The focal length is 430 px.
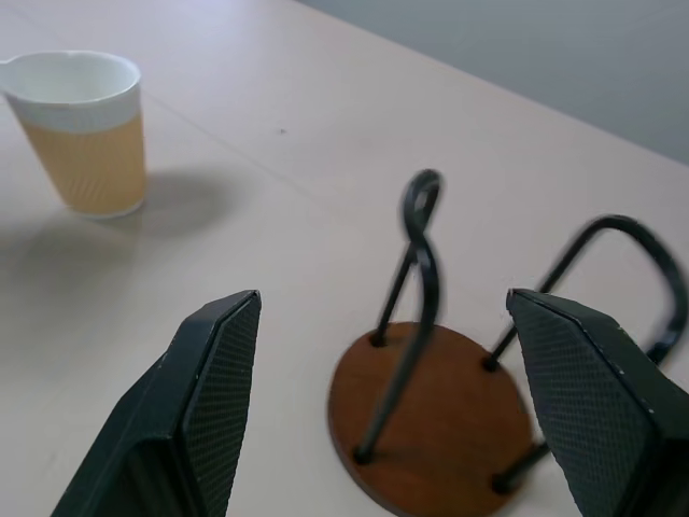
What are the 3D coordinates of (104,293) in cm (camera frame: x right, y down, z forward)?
(-13.6, 2.0, 24.6)

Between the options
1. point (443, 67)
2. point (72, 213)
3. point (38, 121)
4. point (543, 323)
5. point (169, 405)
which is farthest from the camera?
point (443, 67)

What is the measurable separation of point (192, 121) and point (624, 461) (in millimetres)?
408

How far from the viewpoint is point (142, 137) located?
0.878 ft

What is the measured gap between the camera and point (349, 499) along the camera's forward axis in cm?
18.9

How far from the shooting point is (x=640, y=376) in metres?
0.07

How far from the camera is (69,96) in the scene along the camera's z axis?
0.27 metres

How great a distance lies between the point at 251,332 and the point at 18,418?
163 mm

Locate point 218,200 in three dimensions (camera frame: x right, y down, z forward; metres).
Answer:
(-0.091, -0.045, 0.320)

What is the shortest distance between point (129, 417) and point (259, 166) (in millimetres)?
320

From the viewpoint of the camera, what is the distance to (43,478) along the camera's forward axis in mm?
174

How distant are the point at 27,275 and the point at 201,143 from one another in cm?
17.8

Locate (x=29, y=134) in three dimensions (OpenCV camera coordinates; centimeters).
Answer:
(-17.9, -7.3, 24.3)

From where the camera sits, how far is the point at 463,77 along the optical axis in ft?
2.02

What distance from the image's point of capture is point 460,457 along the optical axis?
0.20 meters

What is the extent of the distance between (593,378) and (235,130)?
0.38m

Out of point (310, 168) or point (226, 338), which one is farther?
point (310, 168)

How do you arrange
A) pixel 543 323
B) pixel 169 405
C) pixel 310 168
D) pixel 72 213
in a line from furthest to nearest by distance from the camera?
1. pixel 310 168
2. pixel 72 213
3. pixel 543 323
4. pixel 169 405

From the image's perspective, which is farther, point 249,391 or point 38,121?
point 38,121

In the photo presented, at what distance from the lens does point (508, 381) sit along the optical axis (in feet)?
0.78

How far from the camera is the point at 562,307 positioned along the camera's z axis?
84 mm

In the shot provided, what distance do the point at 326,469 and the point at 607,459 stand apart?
153 millimetres

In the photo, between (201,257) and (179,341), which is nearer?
(179,341)
